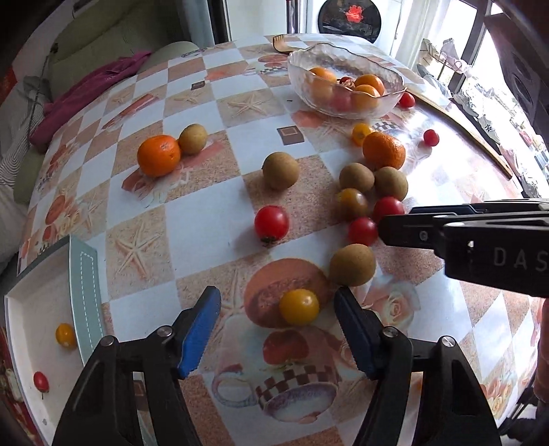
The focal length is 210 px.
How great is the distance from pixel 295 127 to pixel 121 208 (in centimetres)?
17.7

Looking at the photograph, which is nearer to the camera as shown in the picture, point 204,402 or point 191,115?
point 204,402

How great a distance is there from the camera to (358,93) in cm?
13.8

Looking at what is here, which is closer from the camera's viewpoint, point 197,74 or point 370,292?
point 370,292

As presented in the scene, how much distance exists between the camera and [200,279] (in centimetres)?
12.8

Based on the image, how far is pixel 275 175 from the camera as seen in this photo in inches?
5.38

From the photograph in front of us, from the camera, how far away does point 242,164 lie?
164 mm

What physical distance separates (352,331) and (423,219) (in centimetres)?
6.8

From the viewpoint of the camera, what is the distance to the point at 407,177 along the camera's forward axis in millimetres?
159

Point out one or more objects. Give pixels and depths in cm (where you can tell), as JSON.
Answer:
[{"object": "yellow tomato", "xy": [299, 306], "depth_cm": 10.4}, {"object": "white tray", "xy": [31, 308]}]

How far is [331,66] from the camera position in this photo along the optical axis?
0.20 metres

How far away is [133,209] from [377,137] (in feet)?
0.68

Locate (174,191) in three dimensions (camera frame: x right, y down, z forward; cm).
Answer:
(-8.3, -3.5, 15.6)

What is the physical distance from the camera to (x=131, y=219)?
0.483ft

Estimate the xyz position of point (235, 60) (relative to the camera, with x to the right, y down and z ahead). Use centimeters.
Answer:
(-6.7, -28.5, 25.7)

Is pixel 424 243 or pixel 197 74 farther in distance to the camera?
pixel 197 74

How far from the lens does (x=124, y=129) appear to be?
200 mm

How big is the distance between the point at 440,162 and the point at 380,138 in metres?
0.10
